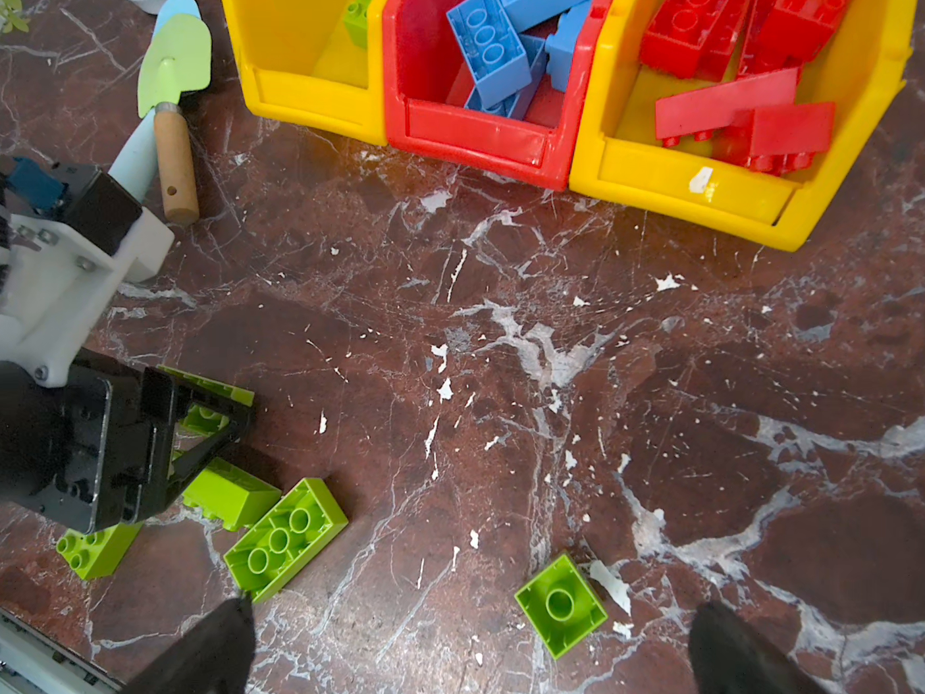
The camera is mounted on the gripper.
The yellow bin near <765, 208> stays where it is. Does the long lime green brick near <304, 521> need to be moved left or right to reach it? right
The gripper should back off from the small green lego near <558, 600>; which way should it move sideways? left
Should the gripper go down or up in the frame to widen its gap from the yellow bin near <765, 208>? down
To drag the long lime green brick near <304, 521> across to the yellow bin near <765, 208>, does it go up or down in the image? up
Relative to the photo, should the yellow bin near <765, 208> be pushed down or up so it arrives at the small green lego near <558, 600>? down
